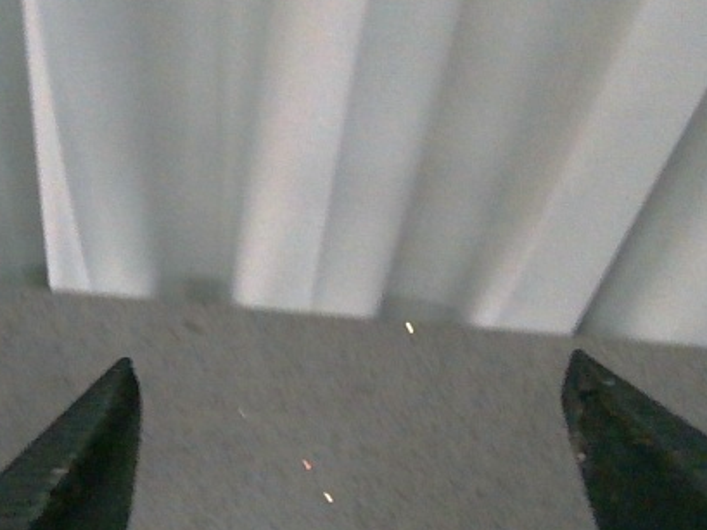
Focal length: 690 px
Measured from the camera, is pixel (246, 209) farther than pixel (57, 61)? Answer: Yes
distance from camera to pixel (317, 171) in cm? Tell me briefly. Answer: Around 44.5 cm.
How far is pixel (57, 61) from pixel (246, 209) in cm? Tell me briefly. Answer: 16.5 cm or so.
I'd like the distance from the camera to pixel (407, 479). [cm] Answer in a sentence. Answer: It's 48.3 cm away.
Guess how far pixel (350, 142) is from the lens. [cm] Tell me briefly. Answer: Estimated at 44.1 cm.
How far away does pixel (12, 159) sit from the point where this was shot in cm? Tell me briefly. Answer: Roughly 46.6 cm from the viewpoint.
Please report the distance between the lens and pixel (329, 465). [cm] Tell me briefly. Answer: Roughly 48.1 cm from the viewpoint.
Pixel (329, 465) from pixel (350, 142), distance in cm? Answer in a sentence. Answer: It's about 22.0 cm.
